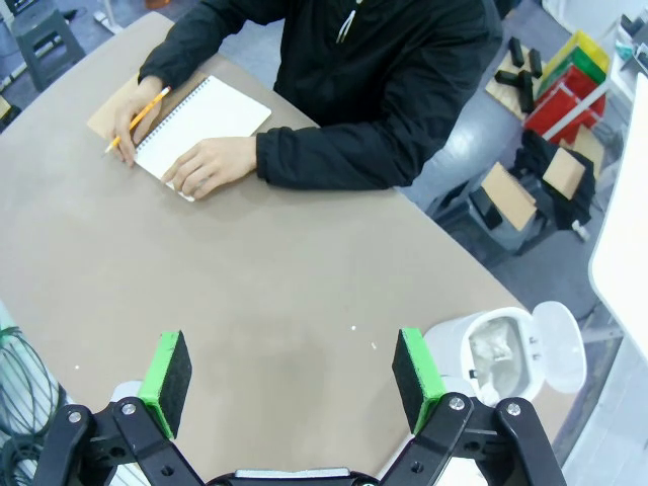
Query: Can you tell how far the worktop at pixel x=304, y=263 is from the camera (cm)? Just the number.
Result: 53.6
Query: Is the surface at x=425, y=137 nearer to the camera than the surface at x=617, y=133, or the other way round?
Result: surface at x=425, y=137
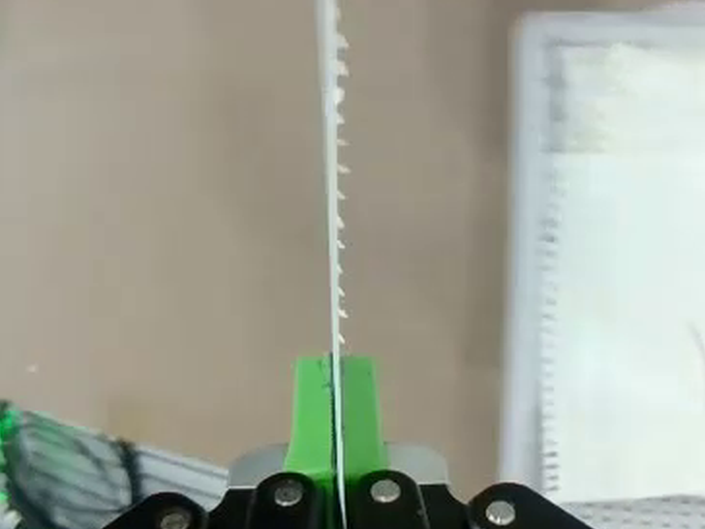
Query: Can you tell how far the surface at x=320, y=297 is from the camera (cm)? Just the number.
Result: 45.6
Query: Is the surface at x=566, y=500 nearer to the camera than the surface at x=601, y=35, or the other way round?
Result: surface at x=601, y=35
